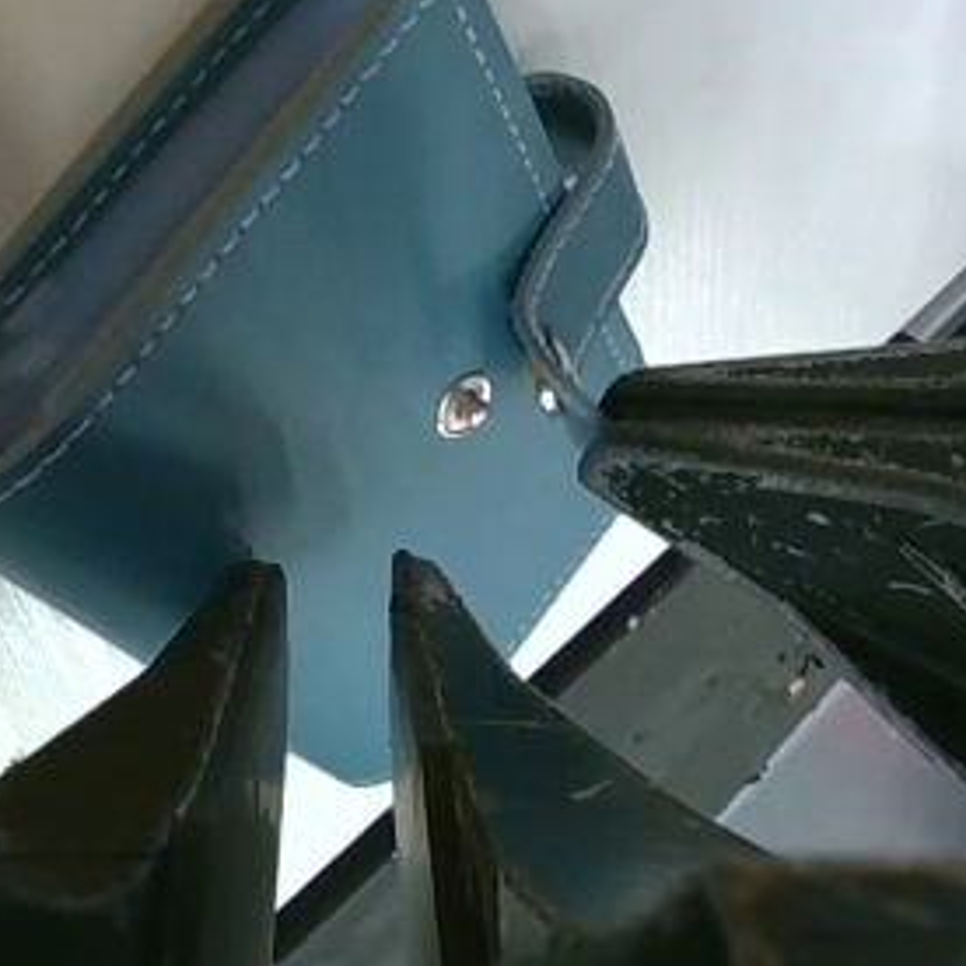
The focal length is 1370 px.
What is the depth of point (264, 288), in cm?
13.1
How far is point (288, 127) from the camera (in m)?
0.126
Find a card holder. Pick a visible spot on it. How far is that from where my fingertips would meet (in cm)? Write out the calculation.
Where the fingertips would meet: pixel (334, 595), depth ≈ 14.9 cm
Card holder: pixel (302, 330), depth ≈ 13.8 cm
Ahead = object depth − fingertip depth = 13.8 − 14.9 = -1.1 cm
Right of the fingertips ≈ -0.3 cm
Down from the fingertips ≈ -2.8 cm
Distance = √(ahead² + right² + down²) = √((-1.1)² + (-0.3)² + (-2.8)²) = 3.0 cm
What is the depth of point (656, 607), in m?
0.280
